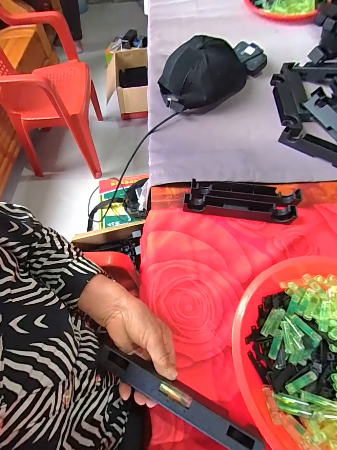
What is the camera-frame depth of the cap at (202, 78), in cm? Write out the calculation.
Edge pixels: (163, 99), (235, 52)
Actual size across the view ~ 20.5 cm
Size in the image = sqrt((235 - 163)**2 + (99 - 52)**2) = 86 px
Focal length ~ 240 px
Distance = focal length * actual size / size in the image = 240 * 20.5 / 86 = 57.2 cm
